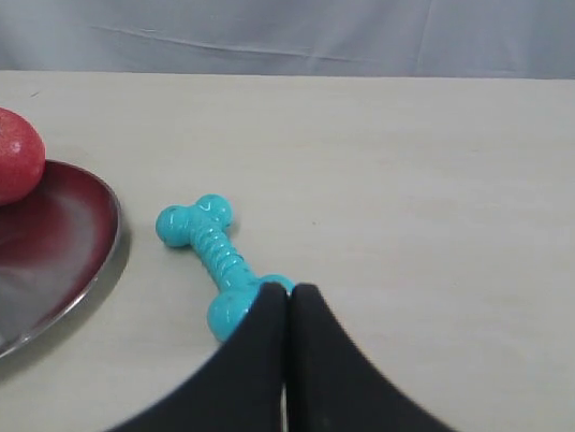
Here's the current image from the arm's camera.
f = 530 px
1. How far does the spot at pixel x=84, y=207 lie from the point of view of this shot?
A) 17.2 in
B) 10.0 in
C) 5.8 in
A) 17.2 in
2. How far does the spot at pixel x=404, y=325 lie from the point of view of this shot?
A) 7.5 in
B) 13.7 in
B) 13.7 in
3. How far does the spot at pixel x=28, y=387 lie from the point of view of this shot?
A) 4.6 in
B) 7.5 in
C) 12.4 in
C) 12.4 in
4. How far does the spot at pixel x=200, y=22 lie from the point of view of this shot?
A) 81.5 in
B) 121.1 in
C) 37.0 in
D) 54.9 in
C) 37.0 in
5. How far does the spot at pixel x=384, y=292 lie from the point of view of this shot?
A) 7.1 in
B) 14.6 in
C) 30.1 in
D) 3.4 in
B) 14.6 in
6. How far does the spot at pixel x=519, y=418 lie from the point of view of this shot?
A) 11.6 in
B) 5.3 in
C) 25.4 in
D) 2.4 in
A) 11.6 in
7. Say the depth of the spot at pixel x=262, y=95.
A) 24.9 in
B) 50.7 in
C) 12.2 in
D) 6.0 in
A) 24.9 in
8. Estimate how far the spot at pixel x=262, y=95 lies from the spot at pixel x=519, y=418 in the physical scene.
A) 9.3 in
B) 4.9 in
C) 17.7 in
C) 17.7 in
